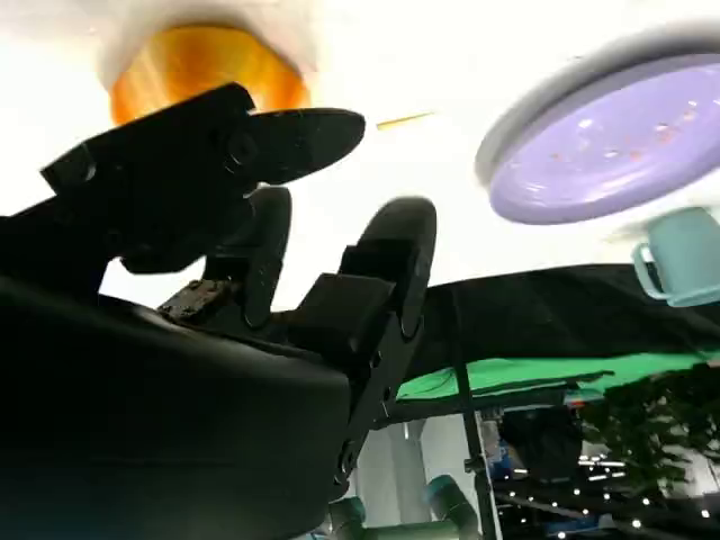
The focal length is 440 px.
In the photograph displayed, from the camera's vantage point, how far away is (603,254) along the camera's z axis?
1.939 feet

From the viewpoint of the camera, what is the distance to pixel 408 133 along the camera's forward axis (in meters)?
0.297

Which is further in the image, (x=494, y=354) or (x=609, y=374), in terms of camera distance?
(x=609, y=374)

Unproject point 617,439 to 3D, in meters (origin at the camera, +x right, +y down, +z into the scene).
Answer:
(1.890, 1.218, 3.218)

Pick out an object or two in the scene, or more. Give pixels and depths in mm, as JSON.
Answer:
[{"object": "lavender plate", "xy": [613, 158], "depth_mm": 361}, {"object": "teal mug", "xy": [681, 253], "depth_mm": 481}]

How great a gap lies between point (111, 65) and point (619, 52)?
0.926ft

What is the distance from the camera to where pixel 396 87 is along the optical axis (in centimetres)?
25.8

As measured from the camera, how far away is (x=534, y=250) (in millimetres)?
535

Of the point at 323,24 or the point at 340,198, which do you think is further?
the point at 340,198

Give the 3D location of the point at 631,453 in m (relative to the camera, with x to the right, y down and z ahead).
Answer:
(1.980, 1.314, 3.187)

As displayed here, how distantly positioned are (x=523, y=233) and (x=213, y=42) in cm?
37.8

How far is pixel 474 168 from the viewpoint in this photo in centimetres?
34.6

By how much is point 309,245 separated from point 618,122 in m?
0.274

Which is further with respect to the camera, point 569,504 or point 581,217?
point 569,504

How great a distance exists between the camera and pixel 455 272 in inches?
21.27

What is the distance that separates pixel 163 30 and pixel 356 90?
0.340ft

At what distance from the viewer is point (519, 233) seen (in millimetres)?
480

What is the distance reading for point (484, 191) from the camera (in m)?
0.381
